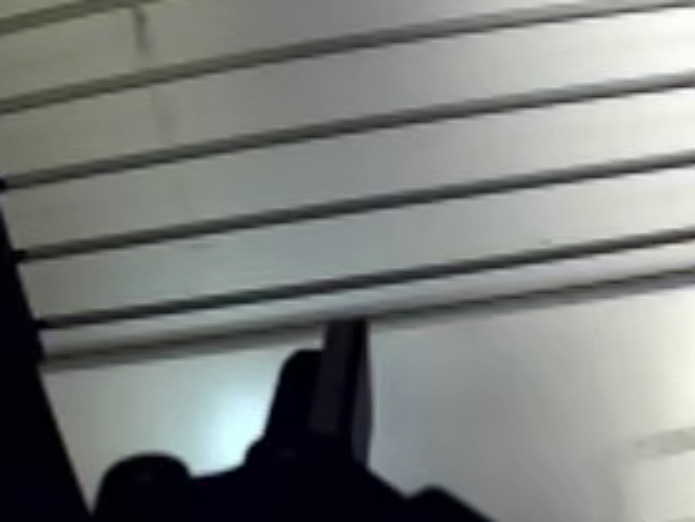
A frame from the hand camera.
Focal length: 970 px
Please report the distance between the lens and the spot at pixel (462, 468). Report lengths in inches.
26 inches.

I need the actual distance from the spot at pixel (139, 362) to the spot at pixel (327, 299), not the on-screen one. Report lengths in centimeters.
13 centimeters.

